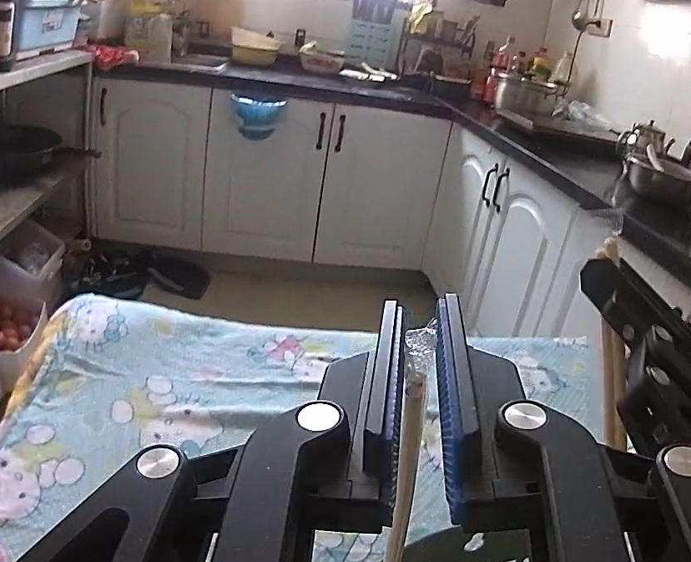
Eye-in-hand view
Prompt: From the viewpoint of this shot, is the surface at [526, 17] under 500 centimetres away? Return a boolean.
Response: True

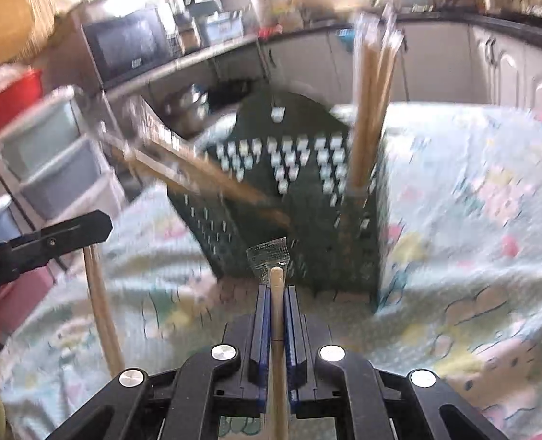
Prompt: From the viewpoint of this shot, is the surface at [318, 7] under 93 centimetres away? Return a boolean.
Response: False

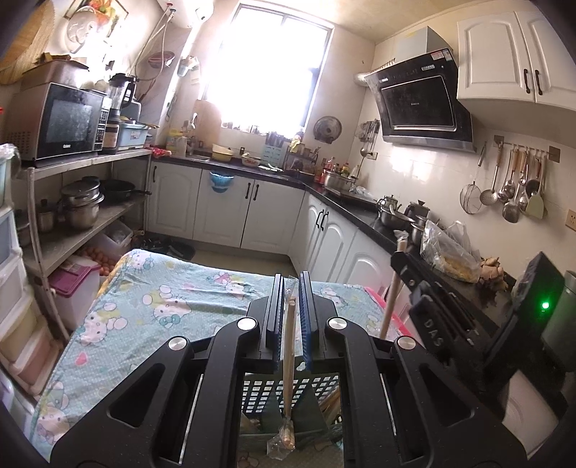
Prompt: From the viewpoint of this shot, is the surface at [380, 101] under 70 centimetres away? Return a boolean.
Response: False

